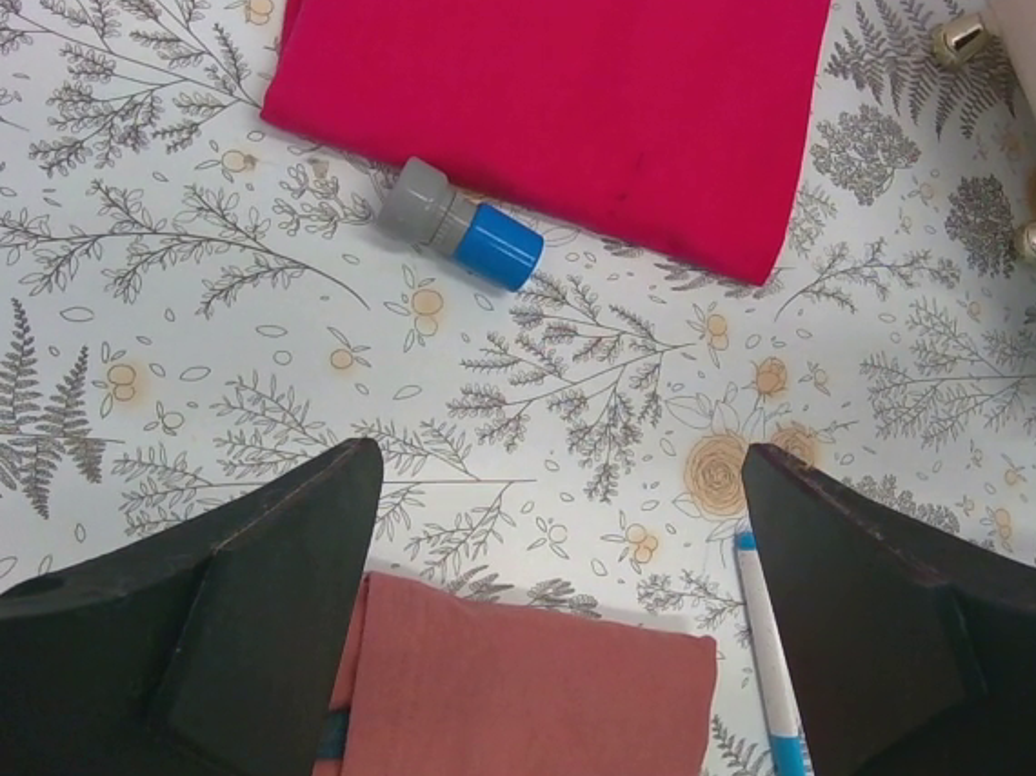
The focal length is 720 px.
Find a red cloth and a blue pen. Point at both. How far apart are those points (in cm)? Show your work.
Red cloth: pixel (604, 79), depth ~ 32.3 cm
Blue pen: pixel (760, 638), depth ~ 33.1 cm
Offset across the image ~ 26.8 cm
Depth offset = 33.1 - 32.3 = 0.8 cm
Total distance = sqrt(offset across the image**2 + depth offset**2) = sqrt(26.8**2 + 0.8**2) = 26.8 cm
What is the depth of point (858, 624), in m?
0.094
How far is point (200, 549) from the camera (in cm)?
8.7
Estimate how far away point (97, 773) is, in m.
0.066
